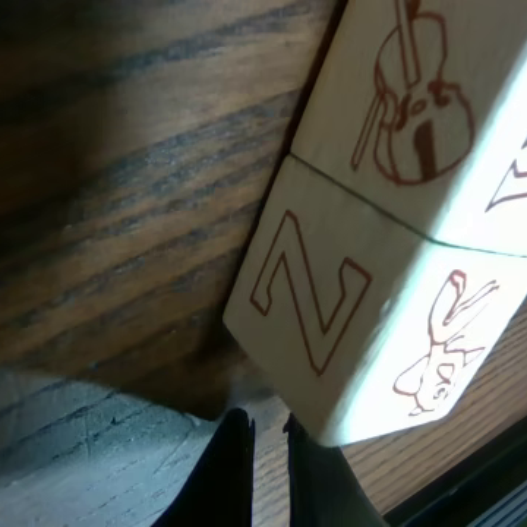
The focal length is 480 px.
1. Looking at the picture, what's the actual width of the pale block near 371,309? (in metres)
A gripper closing on the pale block near 371,309 needs an opening of about 0.038 m.
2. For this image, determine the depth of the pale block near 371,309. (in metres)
From where the picture was taken, the pale block near 371,309 is about 0.055 m away.
